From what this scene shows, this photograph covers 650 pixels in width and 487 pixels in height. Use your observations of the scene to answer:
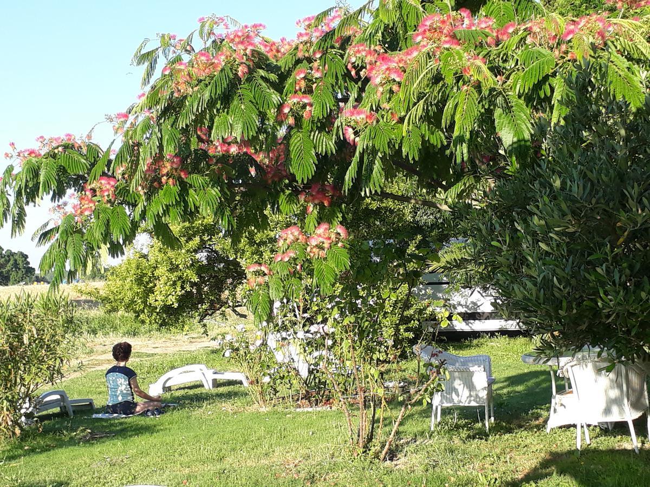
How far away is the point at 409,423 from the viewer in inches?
325

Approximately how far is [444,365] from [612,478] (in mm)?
2629

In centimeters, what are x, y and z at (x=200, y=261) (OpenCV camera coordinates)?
(-266, 37, 1446)

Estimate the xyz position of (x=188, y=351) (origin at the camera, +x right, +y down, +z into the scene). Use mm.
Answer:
(-3867, 3083, 19281)

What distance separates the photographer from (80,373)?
16312mm

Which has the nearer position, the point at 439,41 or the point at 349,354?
the point at 439,41

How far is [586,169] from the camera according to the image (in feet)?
10.2

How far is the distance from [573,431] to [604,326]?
16.0 feet

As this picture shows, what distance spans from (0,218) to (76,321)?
418 centimetres

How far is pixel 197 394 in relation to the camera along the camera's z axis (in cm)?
1165

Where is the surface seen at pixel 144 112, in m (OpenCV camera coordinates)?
(-1.28, -0.93, 4.82)

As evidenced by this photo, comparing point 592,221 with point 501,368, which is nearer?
point 592,221

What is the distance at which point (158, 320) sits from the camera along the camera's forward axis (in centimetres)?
1470

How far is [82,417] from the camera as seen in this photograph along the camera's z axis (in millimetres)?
9969

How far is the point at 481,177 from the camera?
4500 millimetres

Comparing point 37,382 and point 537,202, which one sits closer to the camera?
point 537,202

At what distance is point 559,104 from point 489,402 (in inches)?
196

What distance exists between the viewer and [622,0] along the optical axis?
4.47m

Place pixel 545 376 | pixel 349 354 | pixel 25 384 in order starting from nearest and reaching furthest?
pixel 349 354, pixel 25 384, pixel 545 376

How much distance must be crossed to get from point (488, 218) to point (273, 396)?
6712 millimetres

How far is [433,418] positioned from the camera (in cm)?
763

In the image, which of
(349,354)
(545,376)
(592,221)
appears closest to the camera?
(592,221)

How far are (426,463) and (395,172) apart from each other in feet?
9.44
